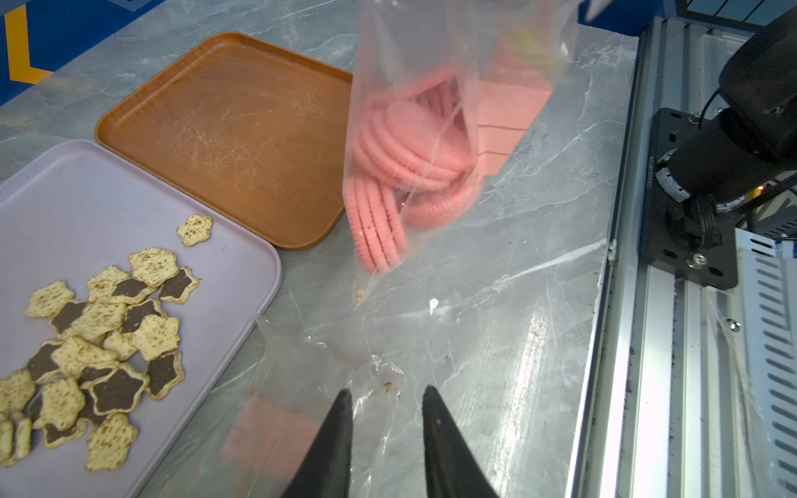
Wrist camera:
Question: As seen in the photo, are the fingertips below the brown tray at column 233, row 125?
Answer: yes

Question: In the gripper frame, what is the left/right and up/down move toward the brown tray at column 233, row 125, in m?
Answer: left 0.180 / up 0.057

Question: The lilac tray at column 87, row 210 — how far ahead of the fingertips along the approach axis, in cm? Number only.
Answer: 19.8

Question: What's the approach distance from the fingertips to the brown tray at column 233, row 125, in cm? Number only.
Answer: 28.5

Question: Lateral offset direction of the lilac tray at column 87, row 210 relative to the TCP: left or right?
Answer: left

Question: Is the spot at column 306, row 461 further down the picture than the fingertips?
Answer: yes

